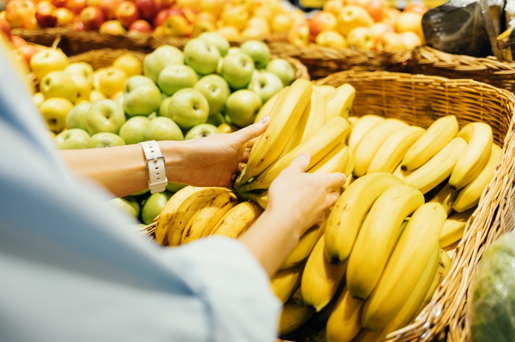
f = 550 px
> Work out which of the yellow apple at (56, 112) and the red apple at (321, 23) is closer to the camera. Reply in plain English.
Between the red apple at (321, 23) and the yellow apple at (56, 112), the nearer to the camera turns out to be the yellow apple.
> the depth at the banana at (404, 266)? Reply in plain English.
In camera coordinates, the banana at (404, 266) has a depth of 24.2 inches.
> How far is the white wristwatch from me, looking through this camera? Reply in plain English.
The white wristwatch lies at roughly 29.2 inches from the camera.
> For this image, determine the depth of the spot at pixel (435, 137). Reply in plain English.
Seen from the camera, the spot at pixel (435, 137) lies at a depth of 31.0 inches.
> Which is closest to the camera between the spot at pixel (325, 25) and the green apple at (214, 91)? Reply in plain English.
Of the spot at pixel (325, 25) and the green apple at (214, 91), the shallower in depth is the green apple at (214, 91).
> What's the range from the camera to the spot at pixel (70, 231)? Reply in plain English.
From where the picture was taken, the spot at pixel (70, 231) is about 17.3 inches away.
